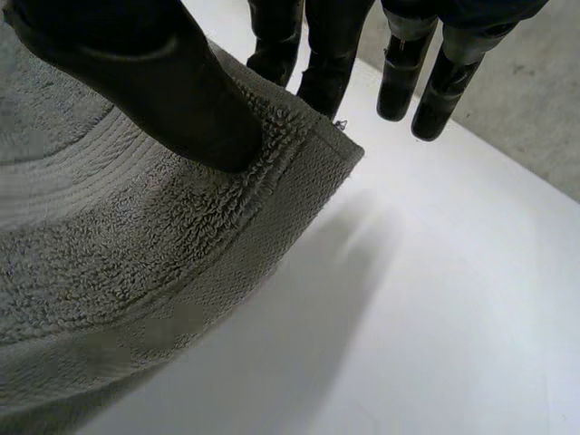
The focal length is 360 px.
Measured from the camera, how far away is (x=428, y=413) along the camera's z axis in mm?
222

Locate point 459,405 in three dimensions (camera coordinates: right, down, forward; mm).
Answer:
(114, 126, 234)

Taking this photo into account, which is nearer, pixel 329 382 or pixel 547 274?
pixel 329 382

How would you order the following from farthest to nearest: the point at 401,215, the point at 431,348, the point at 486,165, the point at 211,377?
the point at 486,165
the point at 401,215
the point at 431,348
the point at 211,377

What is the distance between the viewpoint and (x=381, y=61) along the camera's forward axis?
0.599 metres

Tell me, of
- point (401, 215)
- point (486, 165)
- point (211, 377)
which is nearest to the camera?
point (211, 377)

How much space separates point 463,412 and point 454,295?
0.086 metres

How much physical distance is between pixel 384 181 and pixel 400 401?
20.3 cm

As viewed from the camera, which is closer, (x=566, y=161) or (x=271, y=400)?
(x=271, y=400)

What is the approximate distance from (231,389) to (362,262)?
134 millimetres

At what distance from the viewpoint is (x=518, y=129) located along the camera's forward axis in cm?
54.0

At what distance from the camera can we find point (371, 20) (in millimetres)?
583

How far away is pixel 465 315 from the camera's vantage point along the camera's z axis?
27.7 cm

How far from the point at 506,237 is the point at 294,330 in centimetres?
27.4

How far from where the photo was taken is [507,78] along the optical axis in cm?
52.2

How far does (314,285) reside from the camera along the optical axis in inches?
9.80

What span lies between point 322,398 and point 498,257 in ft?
0.786

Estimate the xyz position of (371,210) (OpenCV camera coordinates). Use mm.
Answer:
(75, -3, 317)

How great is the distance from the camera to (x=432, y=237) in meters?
0.324

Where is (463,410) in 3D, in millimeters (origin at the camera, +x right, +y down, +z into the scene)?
(116, 129, 232)

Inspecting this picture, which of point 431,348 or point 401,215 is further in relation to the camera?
point 401,215

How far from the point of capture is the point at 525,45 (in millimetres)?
498

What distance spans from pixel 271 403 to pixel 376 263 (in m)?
0.133
